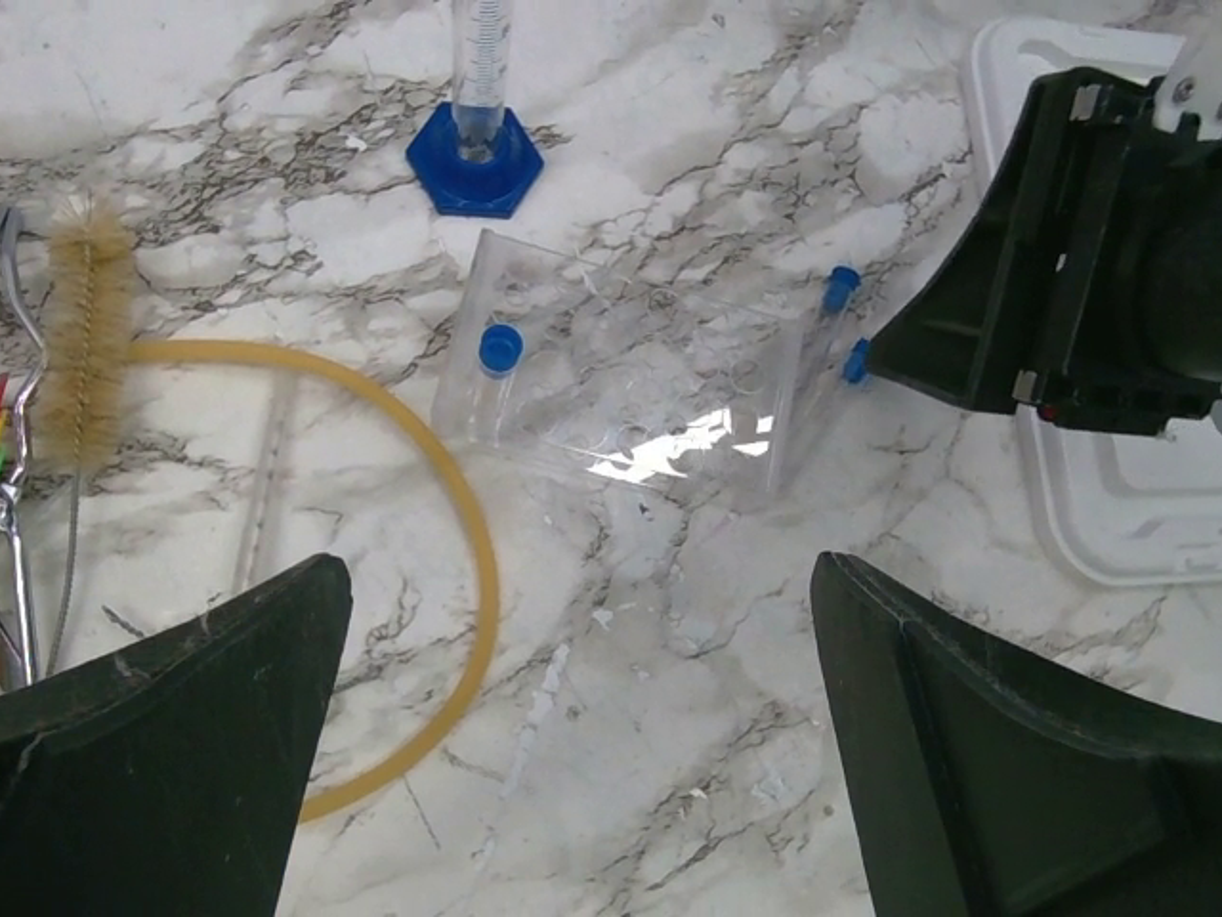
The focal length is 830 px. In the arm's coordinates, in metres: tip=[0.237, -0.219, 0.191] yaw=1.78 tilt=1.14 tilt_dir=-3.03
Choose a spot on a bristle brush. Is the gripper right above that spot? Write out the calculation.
Bristle brush: at (90, 239)
Where the gripper would land: (508, 635)
Offset right in the image ≈ -0.153 m
Offset up in the image ≈ 0.133 m
Image right, in the arm's axes = (cos(yaw), sin(yaw)) = (cos(1.78), sin(1.78)) = (-0.208, 0.978)
Image up, in the arm's axes = (-sin(yaw), cos(yaw)) = (-0.978, -0.208)
Move = offset right * image right + offset up * image up = -0.153 * (-0.208, 0.978) + 0.133 * (-0.978, -0.208) = (-0.098, -0.177) m
Goal = tip + move = (0.237, -0.219) + (-0.098, -0.177) = (0.139, -0.396) m
Distance to move = sqrt((-0.098)^2 + (-0.177)^2) = 0.202 m
Lined up (within 0.02 m)? 0.202 >= 0.02, so no
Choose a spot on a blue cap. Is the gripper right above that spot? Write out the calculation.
Blue cap: at (501, 344)
Where the gripper would land: (508, 635)
Offset right in the image ≈ -0.011 m
Offset up in the image ≈ 0.081 m
Image right, in the arm's axes = (cos(yaw), sin(yaw)) = (cos(1.78), sin(1.78)) = (-0.208, 0.978)
Image up, in the arm's axes = (-sin(yaw), cos(yaw)) = (-0.978, -0.208)
Move = offset right * image right + offset up * image up = -0.011 * (-0.208, 0.978) + 0.081 * (-0.978, -0.208) = (-0.077, -0.028) m
Goal = tip + move = (0.237, -0.219) + (-0.077, -0.028) = (0.160, -0.247) m
Distance to move = sqrt((-0.077)^2 + (-0.028)^2) = 0.082 m
Lined up (within 0.02 m)? 0.082 >= 0.02, so no
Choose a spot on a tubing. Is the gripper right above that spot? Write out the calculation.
Tubing: at (153, 352)
Where the gripper would land: (508, 635)
Offset right in the image ≈ -0.136 m
Offset up in the image ≈ 0.101 m
Image right, in the arm's axes = (cos(yaw), sin(yaw)) = (cos(1.78), sin(1.78)) = (-0.208, 0.978)
Image up, in the arm's axes = (-sin(yaw), cos(yaw)) = (-0.978, -0.208)
Move = offset right * image right + offset up * image up = -0.136 * (-0.208, 0.978) + 0.101 * (-0.978, -0.208) = (-0.070, -0.154) m
Goal = tip + move = (0.237, -0.219) + (-0.070, -0.154) = (0.167, -0.373) m
Distance to move = sqrt((-0.070)^2 + (-0.154)^2) = 0.169 m
Lined up (within 0.02 m)? 0.169 >= 0.02, so no
